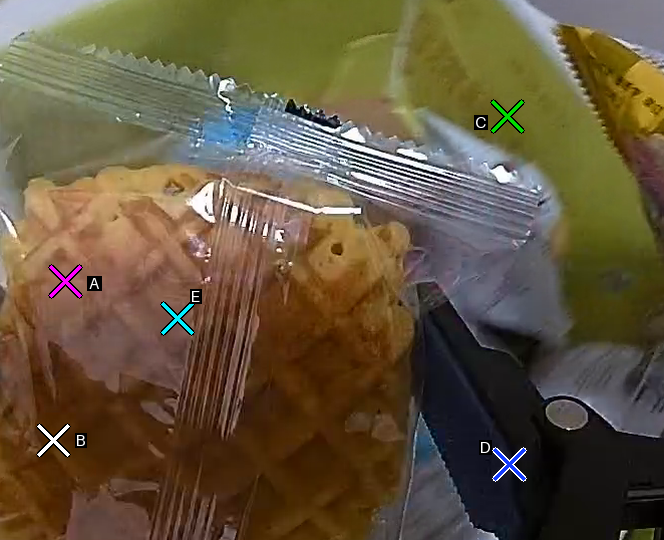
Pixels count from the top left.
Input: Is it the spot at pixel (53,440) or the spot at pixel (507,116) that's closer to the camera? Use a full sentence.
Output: Of the spot at pixel (53,440) and the spot at pixel (507,116), nearest the camera position is the spot at pixel (53,440).
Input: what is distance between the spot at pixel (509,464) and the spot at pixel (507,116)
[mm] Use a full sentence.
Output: Measured point to point, the spot at pixel (509,464) and the spot at pixel (507,116) are 243 mm apart.
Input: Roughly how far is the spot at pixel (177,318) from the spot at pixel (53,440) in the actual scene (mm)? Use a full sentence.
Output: As the crow flies, the spot at pixel (177,318) to the spot at pixel (53,440) is 29 mm.
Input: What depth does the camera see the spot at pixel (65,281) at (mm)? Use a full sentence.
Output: By my estimate, the spot at pixel (65,281) is 90 mm from the camera.
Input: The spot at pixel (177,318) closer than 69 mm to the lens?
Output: Nope.
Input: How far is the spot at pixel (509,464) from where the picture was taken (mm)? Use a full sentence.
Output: By my estimate, the spot at pixel (509,464) is 79 mm from the camera.
